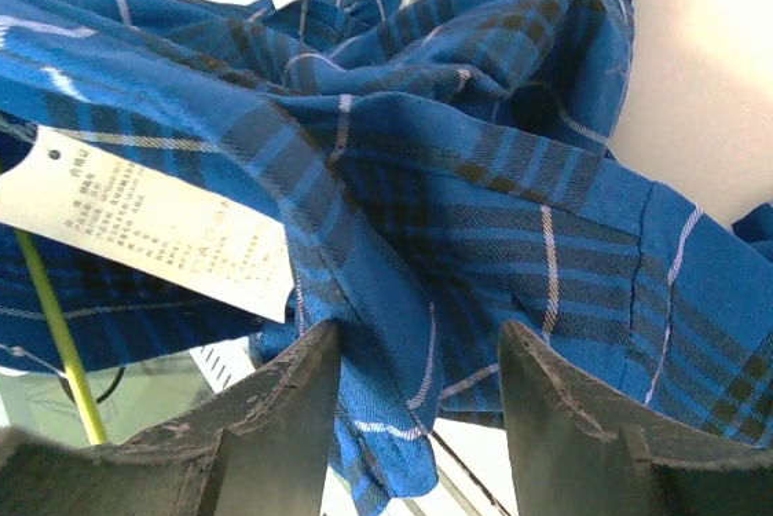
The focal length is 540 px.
Suppose the image is cut in two down the middle and only the left piece is saved. Is the tag seen at (70, 193) in the saved piece? Format: JSON

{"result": "yes"}

Suppose a hand presses on the camera-view right side of the tag seen at (70, 193) and shoves it sideways; will the tag seen at (70, 193) go toward the gripper or away from the gripper? Format: JSON

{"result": "away from the gripper"}

